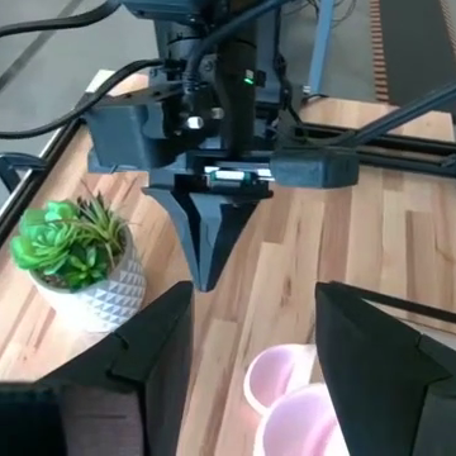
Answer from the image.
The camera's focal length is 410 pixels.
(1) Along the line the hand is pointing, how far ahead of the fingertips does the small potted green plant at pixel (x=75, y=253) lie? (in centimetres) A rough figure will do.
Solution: about 34 centimetres
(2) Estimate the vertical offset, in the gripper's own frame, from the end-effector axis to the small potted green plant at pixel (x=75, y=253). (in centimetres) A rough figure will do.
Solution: down by 13 centimetres
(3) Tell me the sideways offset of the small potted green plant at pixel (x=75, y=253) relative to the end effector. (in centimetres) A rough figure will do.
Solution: left by 18 centimetres
